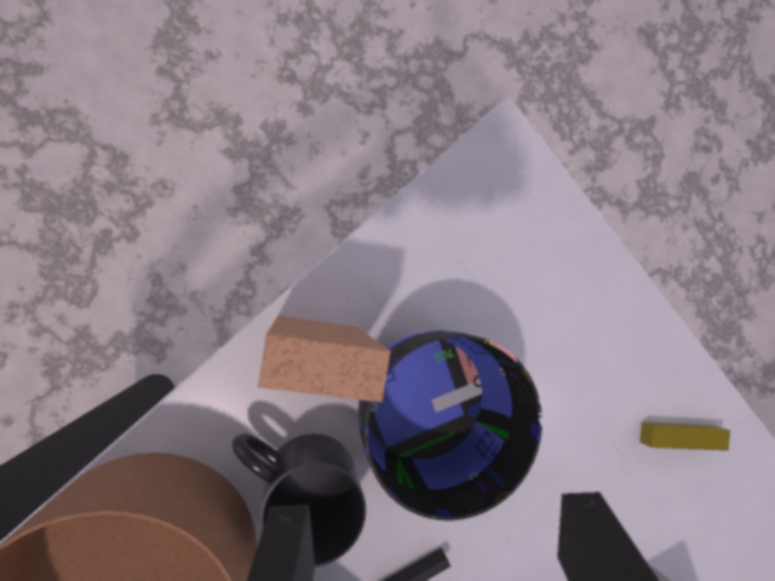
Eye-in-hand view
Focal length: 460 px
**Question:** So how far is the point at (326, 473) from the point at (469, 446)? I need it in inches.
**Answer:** 4.8 inches

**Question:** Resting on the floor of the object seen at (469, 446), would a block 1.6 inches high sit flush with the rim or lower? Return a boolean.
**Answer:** true

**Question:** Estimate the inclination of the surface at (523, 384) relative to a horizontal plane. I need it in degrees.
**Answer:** 89°

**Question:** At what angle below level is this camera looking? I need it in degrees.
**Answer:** 79°

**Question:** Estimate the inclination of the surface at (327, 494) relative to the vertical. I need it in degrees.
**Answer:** 90°

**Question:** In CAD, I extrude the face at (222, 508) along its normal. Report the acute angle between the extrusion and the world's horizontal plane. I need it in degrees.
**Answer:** 1°

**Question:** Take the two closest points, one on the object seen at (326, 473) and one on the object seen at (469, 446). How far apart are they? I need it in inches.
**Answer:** 0.5 inches

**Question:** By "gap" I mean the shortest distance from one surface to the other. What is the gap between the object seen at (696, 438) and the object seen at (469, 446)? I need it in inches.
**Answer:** 6.2 inches

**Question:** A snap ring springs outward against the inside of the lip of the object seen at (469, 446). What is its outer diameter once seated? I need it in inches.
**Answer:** 4.8 inches

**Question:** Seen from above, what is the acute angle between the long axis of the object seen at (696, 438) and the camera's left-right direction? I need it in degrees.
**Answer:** 6°

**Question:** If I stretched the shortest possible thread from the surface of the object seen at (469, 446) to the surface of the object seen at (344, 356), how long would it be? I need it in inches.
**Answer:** 0.3 inches

